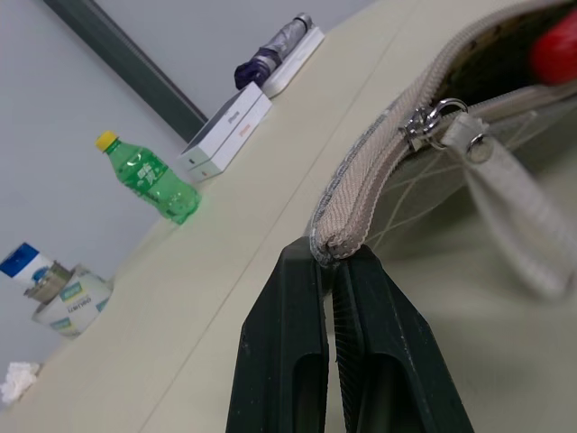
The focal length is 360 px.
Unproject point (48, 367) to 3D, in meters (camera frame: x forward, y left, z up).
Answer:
(0.469, 0.321, -0.200)

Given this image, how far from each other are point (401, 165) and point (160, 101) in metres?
0.886

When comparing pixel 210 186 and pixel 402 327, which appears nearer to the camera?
pixel 402 327

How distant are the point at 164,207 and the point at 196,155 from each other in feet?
0.328

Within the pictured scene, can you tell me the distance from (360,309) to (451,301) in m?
0.093

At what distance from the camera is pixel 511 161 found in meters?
0.089

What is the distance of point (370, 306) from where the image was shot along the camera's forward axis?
0.217 ft

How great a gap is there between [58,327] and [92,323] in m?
0.042

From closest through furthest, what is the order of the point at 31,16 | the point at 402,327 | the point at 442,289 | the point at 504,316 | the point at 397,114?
the point at 402,327
the point at 397,114
the point at 504,316
the point at 442,289
the point at 31,16

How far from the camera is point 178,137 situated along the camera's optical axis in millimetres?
918

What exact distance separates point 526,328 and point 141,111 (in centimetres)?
92.2

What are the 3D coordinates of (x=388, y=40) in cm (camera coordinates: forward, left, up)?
(43.1, -12.3, 21.9)

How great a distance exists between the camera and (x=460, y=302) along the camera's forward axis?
0.138 meters

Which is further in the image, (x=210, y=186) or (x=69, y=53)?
(x=69, y=53)

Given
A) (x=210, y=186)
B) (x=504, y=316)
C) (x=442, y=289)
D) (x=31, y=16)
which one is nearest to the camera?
(x=504, y=316)

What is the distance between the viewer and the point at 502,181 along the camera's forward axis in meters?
0.090

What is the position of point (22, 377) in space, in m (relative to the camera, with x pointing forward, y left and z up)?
(0.464, 0.351, -0.211)

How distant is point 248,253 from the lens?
0.996 ft

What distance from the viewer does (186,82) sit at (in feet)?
2.945

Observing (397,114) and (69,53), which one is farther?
(69,53)

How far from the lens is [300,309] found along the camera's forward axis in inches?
2.62

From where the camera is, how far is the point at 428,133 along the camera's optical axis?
0.273ft

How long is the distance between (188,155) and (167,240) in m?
0.136
